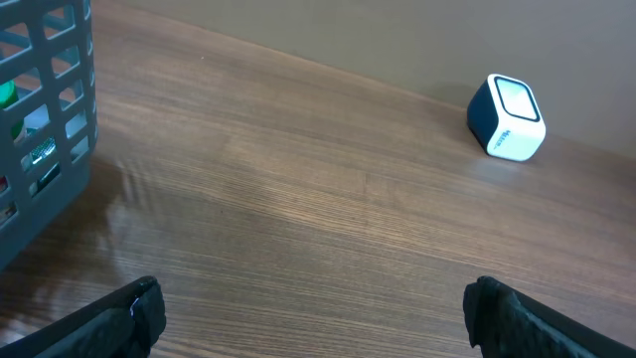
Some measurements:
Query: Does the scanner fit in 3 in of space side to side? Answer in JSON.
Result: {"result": false}
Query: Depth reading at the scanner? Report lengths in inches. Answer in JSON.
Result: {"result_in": 19.2}
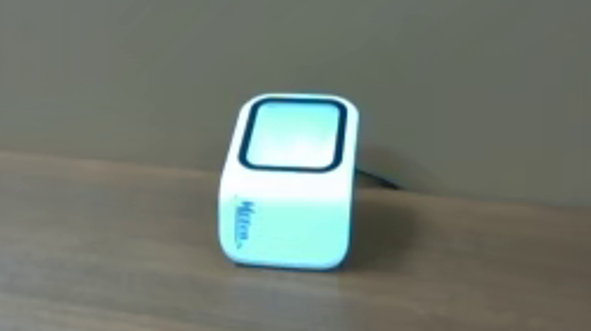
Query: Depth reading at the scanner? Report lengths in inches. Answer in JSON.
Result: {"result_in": 20.3}
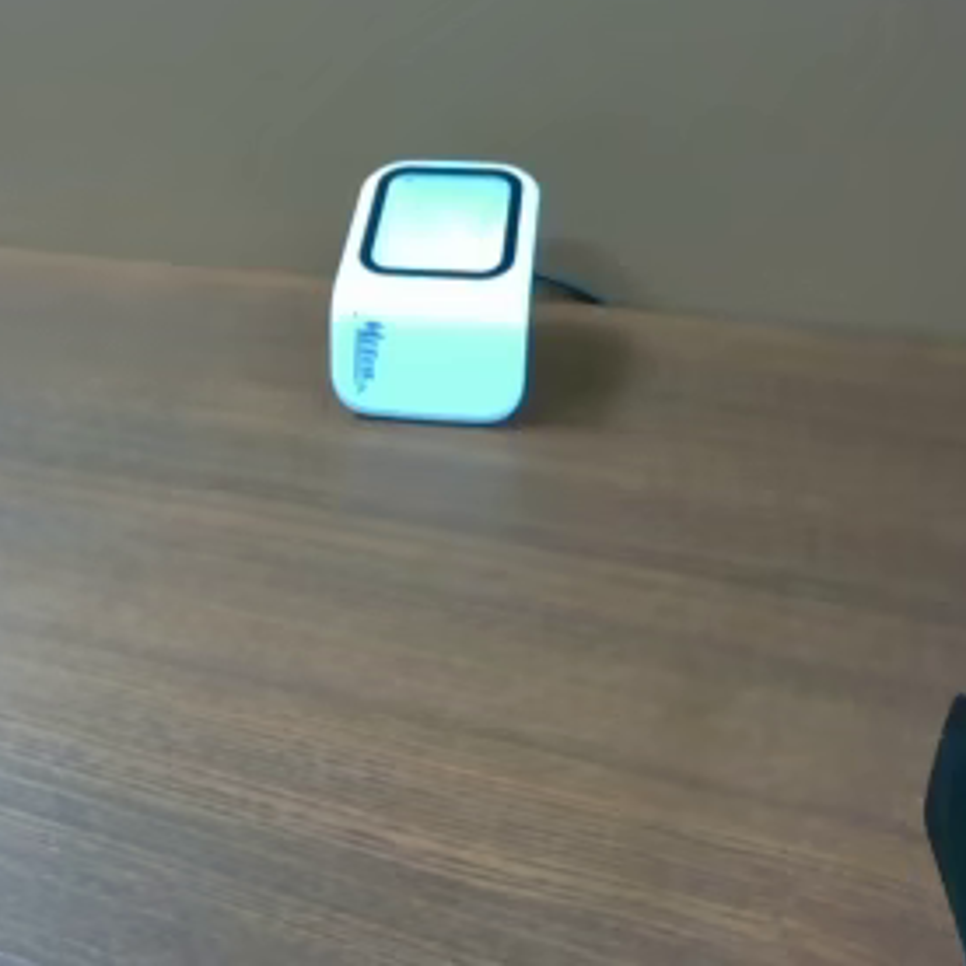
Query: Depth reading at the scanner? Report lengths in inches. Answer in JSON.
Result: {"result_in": 20.2}
